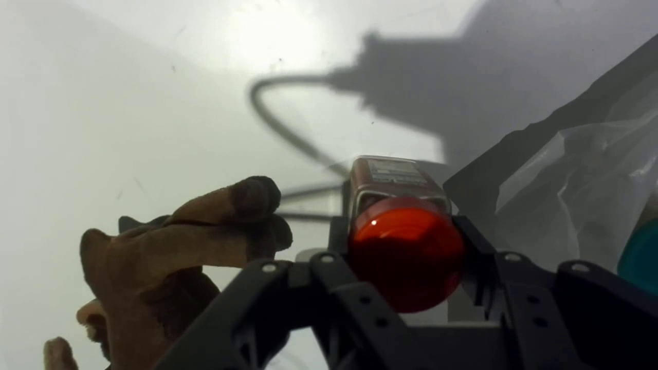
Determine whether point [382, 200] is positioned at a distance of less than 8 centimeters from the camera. no
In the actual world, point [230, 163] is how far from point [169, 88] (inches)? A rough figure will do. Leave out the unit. 2
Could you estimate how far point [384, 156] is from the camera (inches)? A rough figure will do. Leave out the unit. 9
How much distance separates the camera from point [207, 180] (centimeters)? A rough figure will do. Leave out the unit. 25
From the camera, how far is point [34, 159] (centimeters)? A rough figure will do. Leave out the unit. 26
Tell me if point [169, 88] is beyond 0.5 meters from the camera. no
